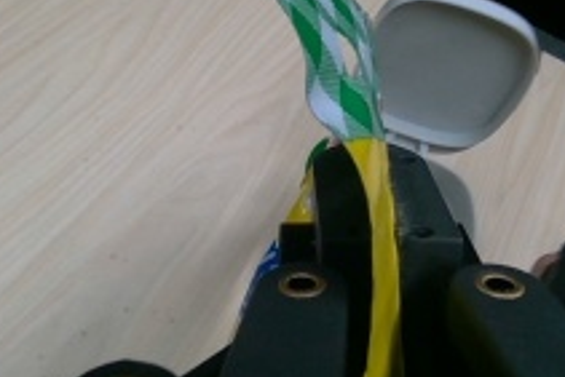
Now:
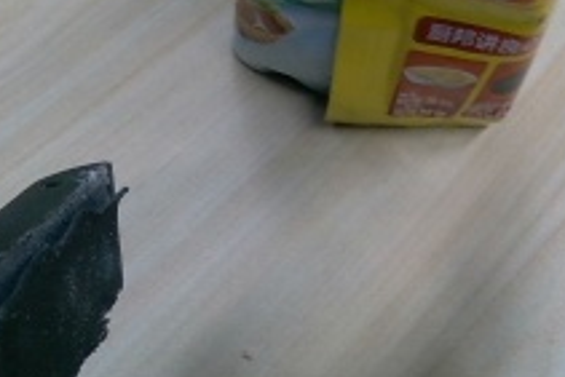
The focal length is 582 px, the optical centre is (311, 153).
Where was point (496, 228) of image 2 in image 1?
out of view
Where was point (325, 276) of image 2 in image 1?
out of view
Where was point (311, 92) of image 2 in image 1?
out of view
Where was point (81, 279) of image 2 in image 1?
on the gripper
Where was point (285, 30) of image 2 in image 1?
out of view
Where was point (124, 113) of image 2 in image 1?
out of view
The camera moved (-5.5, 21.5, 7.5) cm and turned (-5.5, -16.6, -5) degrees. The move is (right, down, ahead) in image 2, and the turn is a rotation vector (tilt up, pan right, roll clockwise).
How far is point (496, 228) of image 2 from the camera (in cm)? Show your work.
Same point in image 1: out of view, so can't triangulate
Depth by eye ~ 13.9 cm
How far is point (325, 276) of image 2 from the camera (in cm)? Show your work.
Same point in image 1: out of view, so can't triangulate
Depth by eye ~ 13.1 cm
